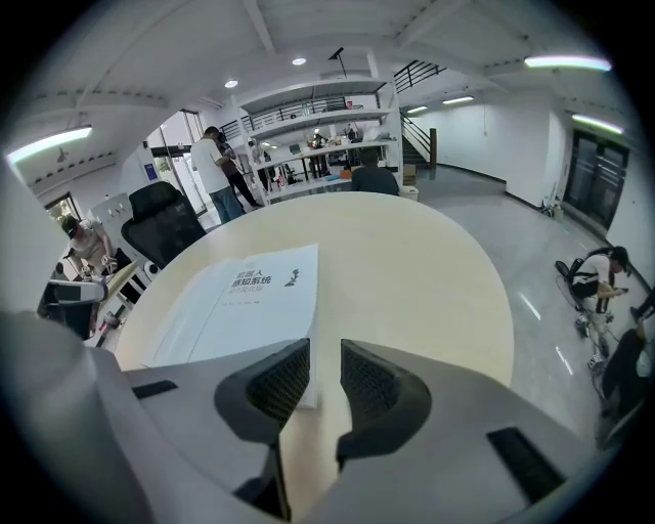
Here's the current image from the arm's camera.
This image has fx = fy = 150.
**Question:** Is the point at x=391, y=220 more in the foreground than the point at x=319, y=388?
A. No B. Yes
**Answer:** A. No

**Question:** Is the point at x=465, y=243 more in the foreground than the point at x=244, y=262?
A. No B. Yes
**Answer:** B. Yes

**Question:** Is the point at x=432, y=203 more in the foreground than the point at x=197, y=250?
A. No B. Yes
**Answer:** A. No

